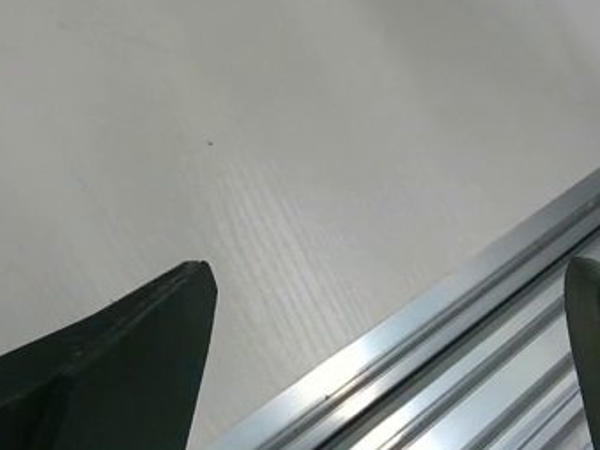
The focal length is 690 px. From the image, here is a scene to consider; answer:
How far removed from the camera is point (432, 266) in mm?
376

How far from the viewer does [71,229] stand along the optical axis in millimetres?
309

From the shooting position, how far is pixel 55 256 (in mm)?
305

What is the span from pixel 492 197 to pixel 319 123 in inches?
4.56

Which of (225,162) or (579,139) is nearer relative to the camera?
(225,162)

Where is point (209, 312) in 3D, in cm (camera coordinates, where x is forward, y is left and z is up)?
(15.1, 1.9, -1.8)

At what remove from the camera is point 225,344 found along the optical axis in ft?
1.072

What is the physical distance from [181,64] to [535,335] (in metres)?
0.248

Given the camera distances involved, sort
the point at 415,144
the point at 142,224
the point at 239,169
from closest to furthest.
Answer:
1. the point at 142,224
2. the point at 239,169
3. the point at 415,144

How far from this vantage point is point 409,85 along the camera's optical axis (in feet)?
1.272

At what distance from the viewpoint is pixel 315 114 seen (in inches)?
14.26

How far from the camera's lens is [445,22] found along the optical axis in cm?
40.5

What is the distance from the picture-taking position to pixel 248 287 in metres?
0.335

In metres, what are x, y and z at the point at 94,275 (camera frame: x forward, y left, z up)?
(0.310, 0.087, -0.021)

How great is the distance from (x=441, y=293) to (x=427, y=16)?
16.3 centimetres

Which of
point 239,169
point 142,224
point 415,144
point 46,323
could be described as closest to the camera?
point 46,323

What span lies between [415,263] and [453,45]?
0.447 feet

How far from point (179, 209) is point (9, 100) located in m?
0.085

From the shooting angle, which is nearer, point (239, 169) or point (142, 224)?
point (142, 224)

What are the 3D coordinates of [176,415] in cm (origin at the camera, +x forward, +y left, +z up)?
(12.9, 2.2, -3.4)

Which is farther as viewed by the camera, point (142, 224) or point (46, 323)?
point (142, 224)

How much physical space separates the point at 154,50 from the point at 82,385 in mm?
267

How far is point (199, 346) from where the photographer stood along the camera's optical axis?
143mm
